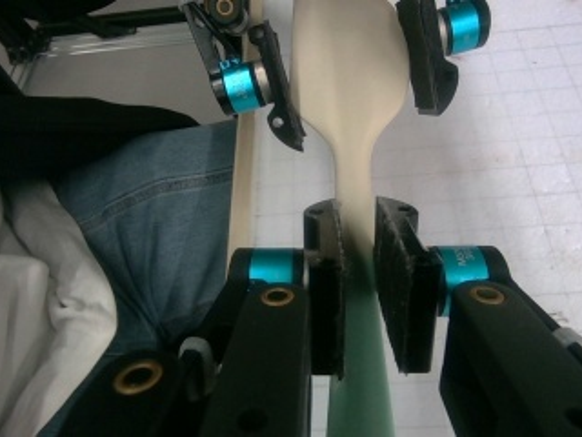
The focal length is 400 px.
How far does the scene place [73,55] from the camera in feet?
4.685

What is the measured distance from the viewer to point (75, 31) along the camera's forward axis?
1465 mm

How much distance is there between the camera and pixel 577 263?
0.199 metres

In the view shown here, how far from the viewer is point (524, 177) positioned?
0.226 metres

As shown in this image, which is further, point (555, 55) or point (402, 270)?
point (555, 55)

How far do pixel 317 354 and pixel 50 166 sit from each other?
33.5 cm

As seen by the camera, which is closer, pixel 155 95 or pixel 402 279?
pixel 402 279

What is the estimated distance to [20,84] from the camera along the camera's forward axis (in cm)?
137.7

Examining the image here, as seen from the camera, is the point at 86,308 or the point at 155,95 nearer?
the point at 86,308

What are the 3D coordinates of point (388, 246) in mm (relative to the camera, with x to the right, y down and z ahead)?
(21, 6, 84)

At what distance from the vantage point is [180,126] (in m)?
0.391

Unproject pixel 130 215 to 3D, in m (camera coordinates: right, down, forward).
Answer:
(-0.137, -0.002, 0.348)

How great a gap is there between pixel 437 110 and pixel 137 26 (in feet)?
5.165

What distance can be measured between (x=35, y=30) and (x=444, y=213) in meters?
1.673

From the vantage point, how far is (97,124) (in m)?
0.327

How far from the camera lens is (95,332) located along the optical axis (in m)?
0.283

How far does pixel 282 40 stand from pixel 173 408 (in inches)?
12.27

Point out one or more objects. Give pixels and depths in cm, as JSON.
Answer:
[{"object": "spatula", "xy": [353, 55], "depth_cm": 12.3}]
